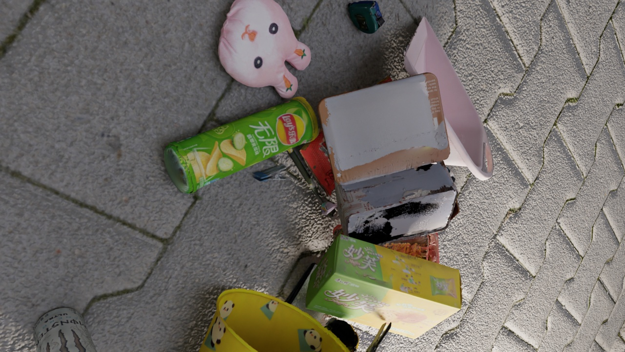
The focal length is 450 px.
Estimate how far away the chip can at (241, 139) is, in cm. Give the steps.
Edge pixels: (167, 172), (317, 118)
Physical span across the view ≈ 22.4 cm
Span in pixels = √((317 - 167)² + (172 - 118)²) = 159 px
Distance from the camera = focal length × physical span / span in pixels = 450 × 22.4 / 159 = 63.4 cm
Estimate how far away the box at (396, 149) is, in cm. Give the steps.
Edge pixels: (376, 85), (406, 238)
Physical span across the view ≈ 23.7 cm
Span in pixels = √((406 - 376)² + (238 - 85)²) = 156 px
Distance from the camera = focal length × physical span / span in pixels = 450 × 23.7 / 156 = 68.4 cm
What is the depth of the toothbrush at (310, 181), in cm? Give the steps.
Edge pixels: (294, 148), (333, 216)
Physical span across the view ≈ 13.1 cm
Span in pixels = √((333 - 294)² + (216 - 148)²) = 78 px
Distance from the camera = focal length × physical span / span in pixels = 450 × 13.1 / 78 = 75.6 cm
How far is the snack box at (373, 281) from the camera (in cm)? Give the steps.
Edge pixels: (314, 270), (458, 310)
Physical span across the view ≈ 24.4 cm
Span in pixels = √((458 - 314)² + (310 - 270)²) = 149 px
Distance from the camera = focal length × physical span / span in pixels = 450 × 24.4 / 149 = 73.7 cm
